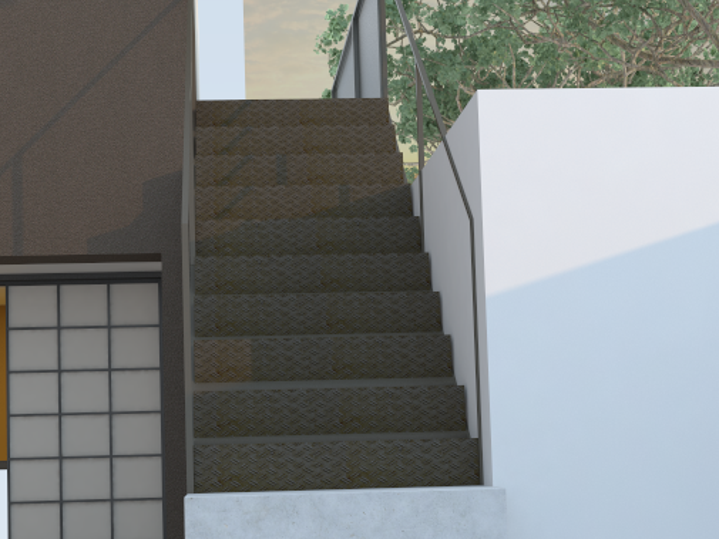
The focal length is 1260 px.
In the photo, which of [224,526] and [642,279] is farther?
[642,279]

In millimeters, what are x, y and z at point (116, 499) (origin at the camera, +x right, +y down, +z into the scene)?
(-1447, 1370, 7339)

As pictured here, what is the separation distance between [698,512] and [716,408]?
40 cm

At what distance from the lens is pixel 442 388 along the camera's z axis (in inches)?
202

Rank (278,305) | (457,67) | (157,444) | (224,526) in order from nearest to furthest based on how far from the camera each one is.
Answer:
(224,526) < (278,305) < (157,444) < (457,67)

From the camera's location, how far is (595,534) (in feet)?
15.4

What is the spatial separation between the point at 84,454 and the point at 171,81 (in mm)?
2258

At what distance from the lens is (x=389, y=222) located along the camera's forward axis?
624 cm

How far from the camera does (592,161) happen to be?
4.90 m

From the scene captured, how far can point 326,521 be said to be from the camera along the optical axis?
4.44 metres

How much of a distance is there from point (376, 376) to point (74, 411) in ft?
8.91

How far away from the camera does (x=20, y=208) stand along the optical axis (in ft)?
22.2

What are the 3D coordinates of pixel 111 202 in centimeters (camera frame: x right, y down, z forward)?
(-135, -36, 683)

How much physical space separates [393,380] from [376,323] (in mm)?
375

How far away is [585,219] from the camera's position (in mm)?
4870

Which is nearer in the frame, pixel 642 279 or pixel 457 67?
pixel 642 279

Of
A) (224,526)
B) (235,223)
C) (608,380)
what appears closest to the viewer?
(224,526)

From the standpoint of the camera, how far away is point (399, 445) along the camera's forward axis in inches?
191

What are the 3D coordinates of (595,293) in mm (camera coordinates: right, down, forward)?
(894, 95, 4831)

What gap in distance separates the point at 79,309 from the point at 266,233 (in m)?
1.86

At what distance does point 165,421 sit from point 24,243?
1.23 metres

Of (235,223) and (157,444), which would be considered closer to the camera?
(235,223)

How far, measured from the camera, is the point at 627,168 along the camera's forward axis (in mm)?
4916
